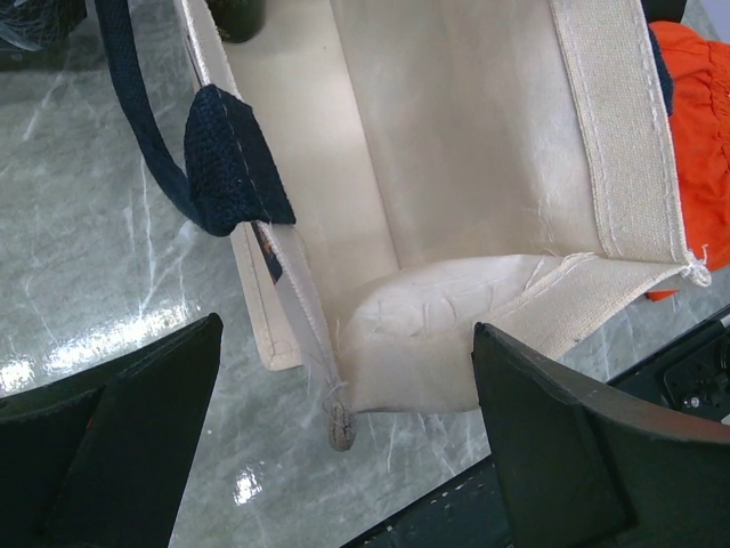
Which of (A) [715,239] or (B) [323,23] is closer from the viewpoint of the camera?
(B) [323,23]

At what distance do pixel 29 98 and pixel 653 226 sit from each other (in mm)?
406

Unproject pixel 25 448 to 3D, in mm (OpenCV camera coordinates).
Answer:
(-50, 26, 66)

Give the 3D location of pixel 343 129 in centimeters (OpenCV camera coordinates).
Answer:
(-1.7, -13.0, 39.3)

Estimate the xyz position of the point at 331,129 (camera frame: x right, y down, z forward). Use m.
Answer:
(-0.028, -0.129, 0.390)

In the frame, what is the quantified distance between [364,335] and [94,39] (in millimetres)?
353

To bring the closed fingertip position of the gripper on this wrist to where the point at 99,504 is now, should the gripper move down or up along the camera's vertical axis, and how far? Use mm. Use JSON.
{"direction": "down", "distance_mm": 26}

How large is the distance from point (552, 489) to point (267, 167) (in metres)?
0.10

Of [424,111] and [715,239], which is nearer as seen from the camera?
[424,111]

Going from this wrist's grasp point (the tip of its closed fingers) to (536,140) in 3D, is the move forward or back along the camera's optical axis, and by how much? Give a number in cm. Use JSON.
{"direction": "forward", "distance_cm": 4.1}

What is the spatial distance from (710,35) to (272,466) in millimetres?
741

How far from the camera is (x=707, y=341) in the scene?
18.13 inches

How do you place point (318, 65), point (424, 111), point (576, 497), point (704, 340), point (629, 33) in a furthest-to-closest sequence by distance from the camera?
1. point (704, 340)
2. point (318, 65)
3. point (424, 111)
4. point (629, 33)
5. point (576, 497)

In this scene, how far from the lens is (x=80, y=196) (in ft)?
1.07

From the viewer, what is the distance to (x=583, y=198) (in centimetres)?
16.8

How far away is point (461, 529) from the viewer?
35.5cm

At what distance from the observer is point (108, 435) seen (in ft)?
0.28

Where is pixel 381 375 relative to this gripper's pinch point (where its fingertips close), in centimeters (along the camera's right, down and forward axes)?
(1.2, 1.6, 0.6)

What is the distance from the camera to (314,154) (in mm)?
380

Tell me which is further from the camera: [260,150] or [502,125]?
[502,125]

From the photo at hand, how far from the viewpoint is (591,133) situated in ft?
0.54

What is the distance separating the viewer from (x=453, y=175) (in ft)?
0.88

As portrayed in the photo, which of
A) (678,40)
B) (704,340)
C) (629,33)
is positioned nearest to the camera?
(629,33)

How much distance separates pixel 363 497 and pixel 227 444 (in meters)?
0.11

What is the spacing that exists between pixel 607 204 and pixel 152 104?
34.0 cm

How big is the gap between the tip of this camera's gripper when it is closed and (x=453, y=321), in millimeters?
39

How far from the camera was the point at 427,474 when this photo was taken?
0.36m
